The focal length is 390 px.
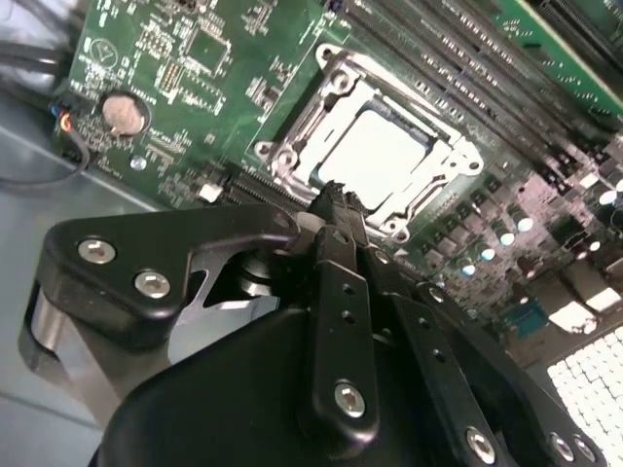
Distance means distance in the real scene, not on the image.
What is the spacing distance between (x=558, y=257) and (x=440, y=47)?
0.147 meters

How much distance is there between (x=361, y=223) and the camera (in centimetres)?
14.2

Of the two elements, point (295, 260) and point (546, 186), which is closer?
point (295, 260)

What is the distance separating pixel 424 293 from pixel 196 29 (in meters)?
0.147

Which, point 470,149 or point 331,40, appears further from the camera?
point 470,149

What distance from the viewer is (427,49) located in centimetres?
16.7

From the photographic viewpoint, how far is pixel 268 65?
0.579 ft

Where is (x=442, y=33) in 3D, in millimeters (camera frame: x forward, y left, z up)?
(163, -57, 85)

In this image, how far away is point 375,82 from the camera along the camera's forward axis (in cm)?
17.6

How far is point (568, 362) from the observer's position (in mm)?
224

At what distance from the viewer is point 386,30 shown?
0.539 feet

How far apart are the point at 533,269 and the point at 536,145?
0.250ft

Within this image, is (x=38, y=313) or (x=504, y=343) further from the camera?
(x=504, y=343)

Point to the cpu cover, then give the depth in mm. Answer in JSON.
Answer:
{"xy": [336, 76], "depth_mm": 171}

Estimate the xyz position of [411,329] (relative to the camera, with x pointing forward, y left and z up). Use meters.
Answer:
(0.088, -0.023, -0.022)

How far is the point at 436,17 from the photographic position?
0.526ft

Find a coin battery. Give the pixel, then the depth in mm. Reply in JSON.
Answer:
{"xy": [126, 113], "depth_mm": 187}

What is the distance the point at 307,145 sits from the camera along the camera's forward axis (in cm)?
19.1

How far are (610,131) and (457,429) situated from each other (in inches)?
7.11
